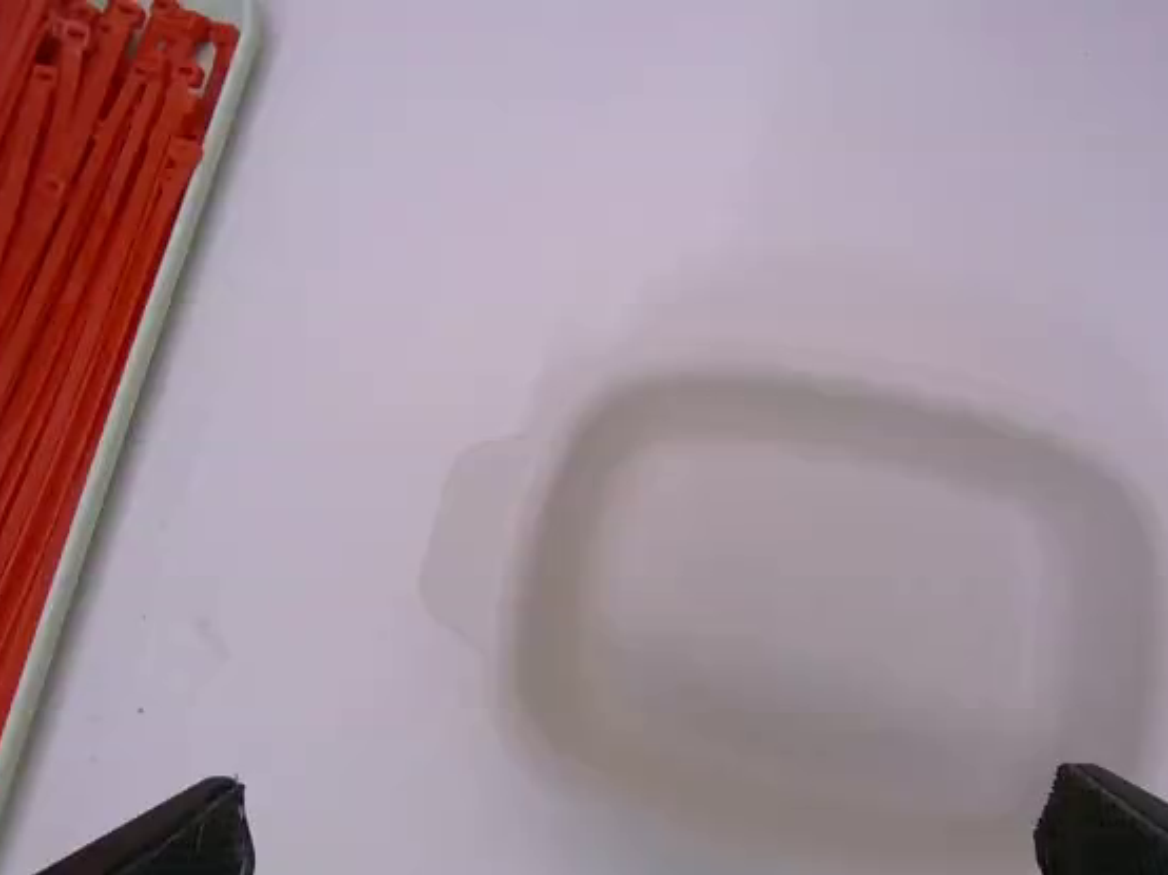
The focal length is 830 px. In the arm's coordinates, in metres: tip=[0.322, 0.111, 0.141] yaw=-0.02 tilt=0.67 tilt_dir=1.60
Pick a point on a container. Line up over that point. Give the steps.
Container: at (833, 593)
Spot straight below the gripper: (674, 739)
Error right in the picture ≈ 0.053 m
Error up in the picture ≈ 0.046 m
Picture right, in the arm's axes = (cos(yaw), sin(yaw)) = (cos(-0.02), sin(-0.02)) = (1.000, -0.020)
Picture up, in the arm's axes = (-sin(yaw), cos(yaw)) = (0.020, 1.000)
Move = error right × picture right + error up × picture up = 0.053 × (1.000, -0.020) + 0.046 × (0.020, 1.000) = (0.054, 0.045) m
Target = tip + move = (0.322, 0.111) + (0.054, 0.045) = (0.376, 0.156) m
Length of the move = √(0.054² + 0.045²) = 0.070 m
Lined up to begin with (within 0.02 m)? 0.070 ≥ 0.02, so no
